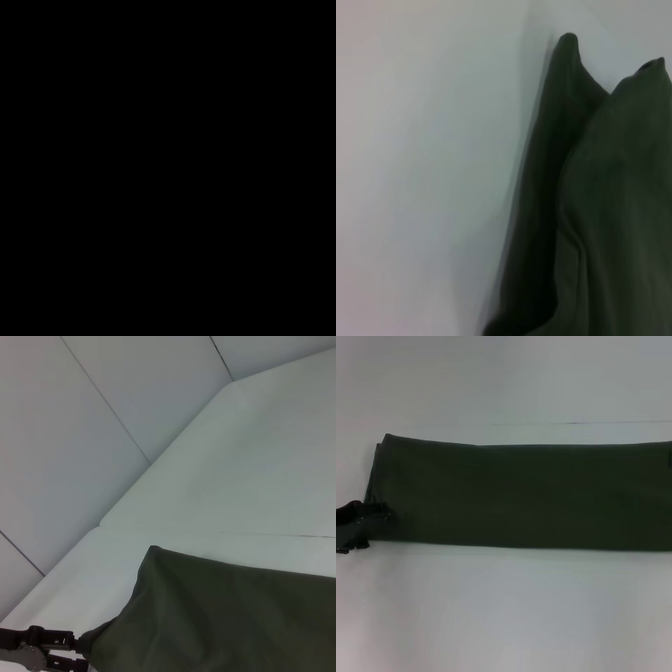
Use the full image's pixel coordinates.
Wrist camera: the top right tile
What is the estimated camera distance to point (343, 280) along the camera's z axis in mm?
150

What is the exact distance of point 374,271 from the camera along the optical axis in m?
0.159

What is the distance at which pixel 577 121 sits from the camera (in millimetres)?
235

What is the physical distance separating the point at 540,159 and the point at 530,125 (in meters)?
0.031

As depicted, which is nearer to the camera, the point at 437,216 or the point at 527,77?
the point at 437,216

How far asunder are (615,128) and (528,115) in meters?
0.050

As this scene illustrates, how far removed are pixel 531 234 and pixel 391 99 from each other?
8.9 centimetres

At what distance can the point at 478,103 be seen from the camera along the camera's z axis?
0.220m

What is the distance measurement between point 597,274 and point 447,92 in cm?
11.0

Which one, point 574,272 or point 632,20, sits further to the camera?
point 632,20

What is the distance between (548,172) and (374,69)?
95 mm

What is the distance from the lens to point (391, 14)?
19.8 centimetres

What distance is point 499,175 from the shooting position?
215 millimetres

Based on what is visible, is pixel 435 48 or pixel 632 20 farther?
pixel 632 20

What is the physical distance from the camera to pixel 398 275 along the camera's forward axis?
16.5cm

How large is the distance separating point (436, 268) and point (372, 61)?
0.303 feet

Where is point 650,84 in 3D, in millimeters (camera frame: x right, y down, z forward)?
(76, -43, 223)

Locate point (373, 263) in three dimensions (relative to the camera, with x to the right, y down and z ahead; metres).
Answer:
(-0.049, 0.036, 0.159)

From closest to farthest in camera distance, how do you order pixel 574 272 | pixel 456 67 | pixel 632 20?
pixel 574 272
pixel 456 67
pixel 632 20

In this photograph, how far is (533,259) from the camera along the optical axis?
0.646 feet

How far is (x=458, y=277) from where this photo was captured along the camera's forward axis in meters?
0.183

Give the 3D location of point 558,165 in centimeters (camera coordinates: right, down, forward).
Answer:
(2.8, -0.2, 21.8)

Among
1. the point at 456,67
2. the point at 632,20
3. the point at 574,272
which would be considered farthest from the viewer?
the point at 632,20
